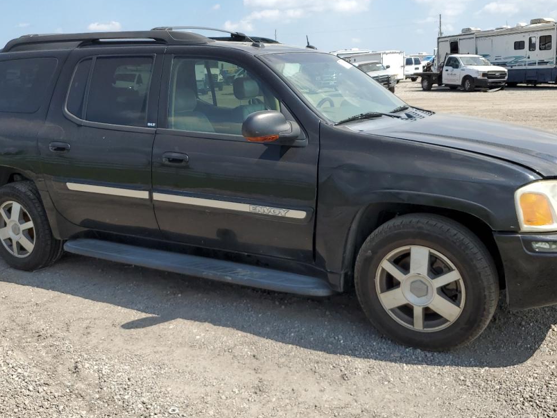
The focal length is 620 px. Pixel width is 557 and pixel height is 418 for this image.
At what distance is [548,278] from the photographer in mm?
3332

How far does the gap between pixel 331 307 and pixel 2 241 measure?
117 inches

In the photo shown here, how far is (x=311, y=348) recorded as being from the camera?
376 centimetres

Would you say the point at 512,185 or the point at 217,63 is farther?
the point at 217,63

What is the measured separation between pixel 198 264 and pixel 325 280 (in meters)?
0.95

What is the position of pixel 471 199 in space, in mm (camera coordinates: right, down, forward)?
(1044, -49, 3342)

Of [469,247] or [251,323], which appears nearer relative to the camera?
[469,247]

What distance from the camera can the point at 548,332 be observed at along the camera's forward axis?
12.5 ft

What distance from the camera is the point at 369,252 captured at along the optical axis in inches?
144

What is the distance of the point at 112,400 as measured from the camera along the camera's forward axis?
326cm

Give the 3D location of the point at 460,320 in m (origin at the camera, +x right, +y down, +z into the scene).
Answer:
(1.02, 0.63, 3.49)

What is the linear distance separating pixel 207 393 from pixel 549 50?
28.3 meters

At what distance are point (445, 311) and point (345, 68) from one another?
2220mm

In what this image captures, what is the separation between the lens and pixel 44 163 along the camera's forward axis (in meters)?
4.91

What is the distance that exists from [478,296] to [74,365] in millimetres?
2331

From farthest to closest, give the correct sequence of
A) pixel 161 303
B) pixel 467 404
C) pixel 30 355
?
pixel 161 303 → pixel 30 355 → pixel 467 404

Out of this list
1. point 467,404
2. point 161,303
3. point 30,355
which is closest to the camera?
point 467,404

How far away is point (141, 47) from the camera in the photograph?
458 centimetres

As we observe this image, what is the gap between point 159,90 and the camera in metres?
4.44

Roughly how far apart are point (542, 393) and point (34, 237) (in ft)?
13.0

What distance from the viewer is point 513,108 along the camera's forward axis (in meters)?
18.3

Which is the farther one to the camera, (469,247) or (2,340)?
(2,340)

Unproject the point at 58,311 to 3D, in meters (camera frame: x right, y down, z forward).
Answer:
(-1.56, 0.72, 4.45)
